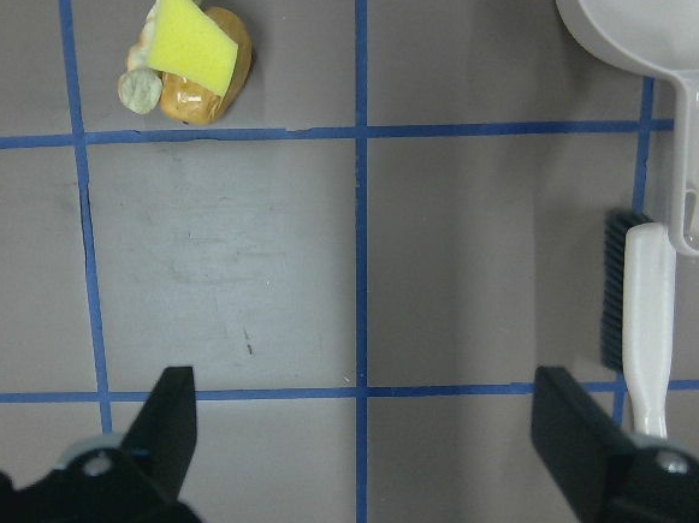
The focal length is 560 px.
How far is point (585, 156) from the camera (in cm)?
47.3
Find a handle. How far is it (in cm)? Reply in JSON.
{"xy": [649, 253], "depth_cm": 43.3}
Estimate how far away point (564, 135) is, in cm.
47.1
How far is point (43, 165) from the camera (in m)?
0.47
